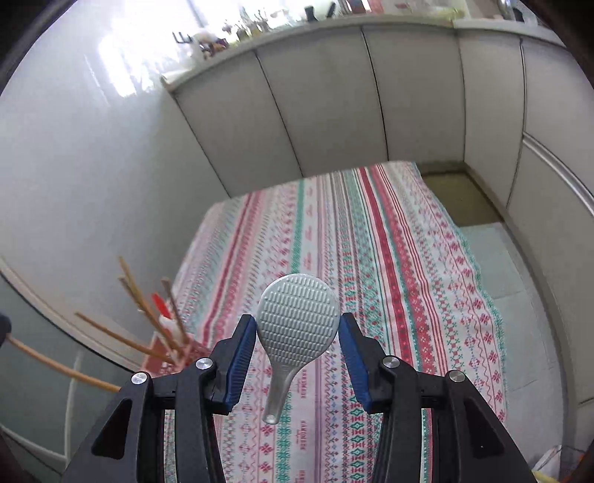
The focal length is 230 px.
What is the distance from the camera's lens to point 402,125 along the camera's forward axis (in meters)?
0.756

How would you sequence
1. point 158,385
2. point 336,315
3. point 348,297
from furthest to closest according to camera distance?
point 348,297, point 336,315, point 158,385

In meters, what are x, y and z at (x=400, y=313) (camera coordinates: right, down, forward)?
(0.139, 0.072, 0.286)

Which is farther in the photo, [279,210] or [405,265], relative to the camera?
[279,210]

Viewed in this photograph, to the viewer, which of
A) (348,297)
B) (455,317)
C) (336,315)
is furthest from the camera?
(348,297)

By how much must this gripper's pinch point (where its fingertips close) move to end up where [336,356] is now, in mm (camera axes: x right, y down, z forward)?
(50, 89, 151)

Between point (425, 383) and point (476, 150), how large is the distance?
1.079m

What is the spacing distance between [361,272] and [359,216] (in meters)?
0.134

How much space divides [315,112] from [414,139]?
0.439m

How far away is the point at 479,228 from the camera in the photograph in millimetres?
669

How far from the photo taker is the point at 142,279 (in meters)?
0.566

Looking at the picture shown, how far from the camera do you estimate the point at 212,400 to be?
0.062m

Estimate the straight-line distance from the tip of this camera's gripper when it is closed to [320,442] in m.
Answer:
0.203

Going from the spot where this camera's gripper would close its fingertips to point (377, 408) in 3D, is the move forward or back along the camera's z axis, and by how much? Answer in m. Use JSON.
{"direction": "back", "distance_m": 0.067}

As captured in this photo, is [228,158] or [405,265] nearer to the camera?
[405,265]

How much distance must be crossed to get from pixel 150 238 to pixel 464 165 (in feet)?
4.470

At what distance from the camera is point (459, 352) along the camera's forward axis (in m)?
0.223

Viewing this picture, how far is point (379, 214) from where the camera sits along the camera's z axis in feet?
1.379

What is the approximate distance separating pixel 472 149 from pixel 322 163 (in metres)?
0.713

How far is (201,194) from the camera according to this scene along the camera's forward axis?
89.7 centimetres

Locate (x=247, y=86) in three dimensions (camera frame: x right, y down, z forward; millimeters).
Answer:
(-198, -677, 683)

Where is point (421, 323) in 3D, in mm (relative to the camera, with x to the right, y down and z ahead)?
(164, 83, 265)

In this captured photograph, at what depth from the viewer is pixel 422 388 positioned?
0.210ft

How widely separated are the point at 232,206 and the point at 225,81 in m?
0.565

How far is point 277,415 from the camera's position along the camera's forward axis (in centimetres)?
10.9

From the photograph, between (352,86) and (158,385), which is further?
(352,86)

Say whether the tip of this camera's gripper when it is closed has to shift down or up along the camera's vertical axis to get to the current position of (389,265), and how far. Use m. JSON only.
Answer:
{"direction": "up", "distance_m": 0.030}
